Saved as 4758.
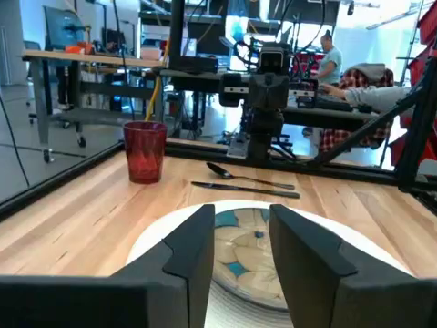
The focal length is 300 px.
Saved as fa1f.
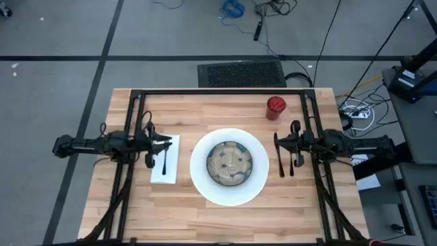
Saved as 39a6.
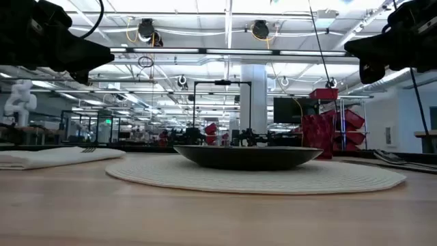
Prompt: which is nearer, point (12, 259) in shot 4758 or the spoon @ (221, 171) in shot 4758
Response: Point (12, 259) in shot 4758 is nearer the lens.

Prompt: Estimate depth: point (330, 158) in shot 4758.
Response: Looks like 74.6 cm.

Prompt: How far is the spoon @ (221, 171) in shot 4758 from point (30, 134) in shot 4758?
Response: The distance is about 361.8 cm.

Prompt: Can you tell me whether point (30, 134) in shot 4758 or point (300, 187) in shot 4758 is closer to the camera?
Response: Point (300, 187) in shot 4758 is in front.

